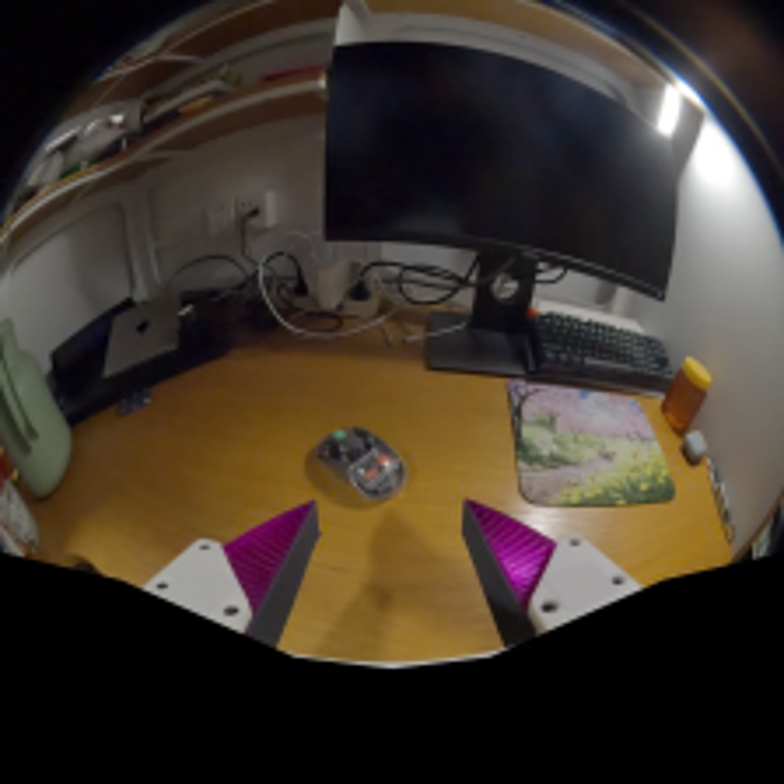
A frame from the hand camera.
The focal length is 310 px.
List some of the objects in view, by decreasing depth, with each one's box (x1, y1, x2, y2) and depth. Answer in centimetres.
- white wall outlet: [206, 200, 234, 238]; 53.0 cm
- white wall outlet: [234, 192, 276, 231]; 51.9 cm
- black keyboard: [532, 312, 672, 392]; 42.0 cm
- floral mouse pad: [508, 382, 676, 508]; 33.8 cm
- transparent computer mouse: [315, 427, 406, 500]; 29.4 cm

